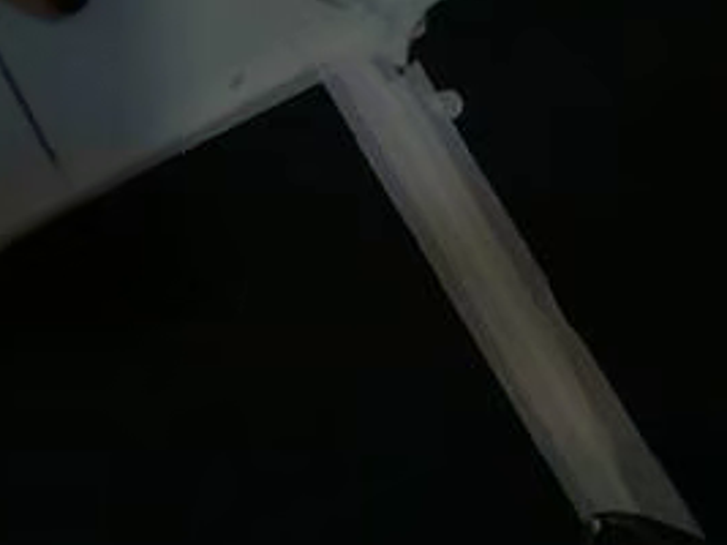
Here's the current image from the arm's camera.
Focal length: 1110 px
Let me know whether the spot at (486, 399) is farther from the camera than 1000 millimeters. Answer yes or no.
No
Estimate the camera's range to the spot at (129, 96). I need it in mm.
710 millimeters
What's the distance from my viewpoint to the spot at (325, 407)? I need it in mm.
694 millimeters
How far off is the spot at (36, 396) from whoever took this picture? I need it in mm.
665 millimeters
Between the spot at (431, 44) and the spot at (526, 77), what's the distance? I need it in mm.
66 millimeters
